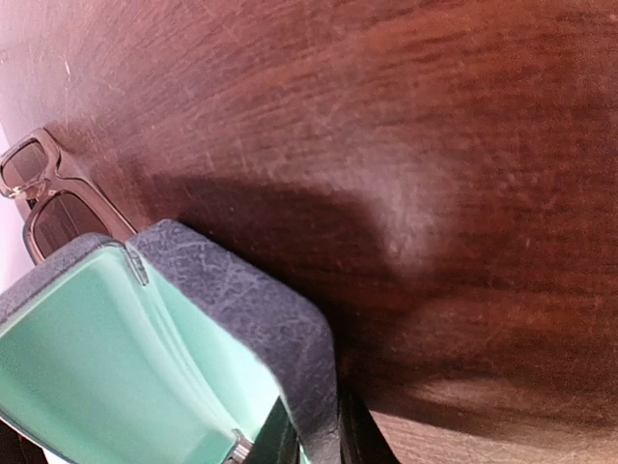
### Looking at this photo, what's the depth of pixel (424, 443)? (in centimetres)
8 cm.

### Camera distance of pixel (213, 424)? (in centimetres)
16 cm.

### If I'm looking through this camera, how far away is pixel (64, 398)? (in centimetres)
8 cm.

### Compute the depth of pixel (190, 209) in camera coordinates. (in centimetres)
9 cm.

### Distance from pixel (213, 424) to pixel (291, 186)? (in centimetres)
16 cm.

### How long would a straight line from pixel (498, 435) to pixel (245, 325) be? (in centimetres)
7 cm.

